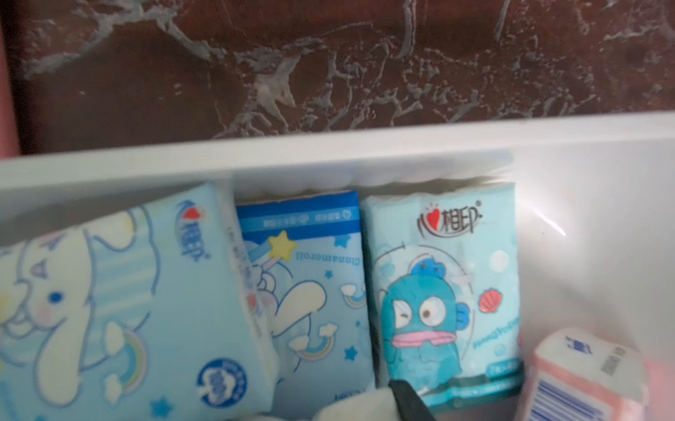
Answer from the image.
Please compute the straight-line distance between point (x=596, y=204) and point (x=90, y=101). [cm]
Roughly 20 cm
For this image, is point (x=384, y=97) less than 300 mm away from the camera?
Yes
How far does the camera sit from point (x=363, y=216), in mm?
Roughly 104 mm
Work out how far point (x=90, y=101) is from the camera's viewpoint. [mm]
Roughly 118 mm
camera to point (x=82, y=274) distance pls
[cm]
Roughly 6 cm
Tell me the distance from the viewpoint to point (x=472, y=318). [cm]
Roughly 11 cm
